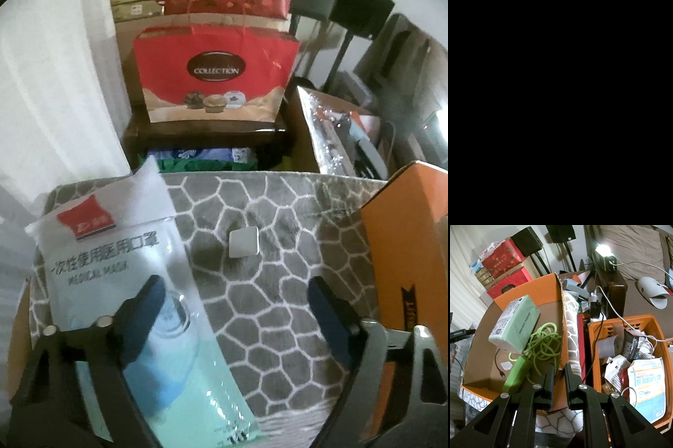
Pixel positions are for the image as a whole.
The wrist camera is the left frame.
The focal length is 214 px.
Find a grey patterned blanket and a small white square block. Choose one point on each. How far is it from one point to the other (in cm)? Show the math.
Grey patterned blanket: pixel (272, 276), depth ~ 17.6 cm
Small white square block: pixel (243, 242), depth ~ 17.5 cm
Difference in the image plane ~ 3.8 cm
Depth difference = 17.6 - 17.5 = 0.1 cm
Distance = sqrt(difference in the image plane**2 + depth difference**2) = sqrt(3.8**2 + 0.1**2) = 3.8 cm
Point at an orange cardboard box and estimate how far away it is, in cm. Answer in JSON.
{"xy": [410, 262], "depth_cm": 13.4}
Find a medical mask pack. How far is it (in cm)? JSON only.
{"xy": [124, 269], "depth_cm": 14.1}
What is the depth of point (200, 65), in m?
0.339
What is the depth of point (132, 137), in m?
0.457
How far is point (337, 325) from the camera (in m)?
0.071
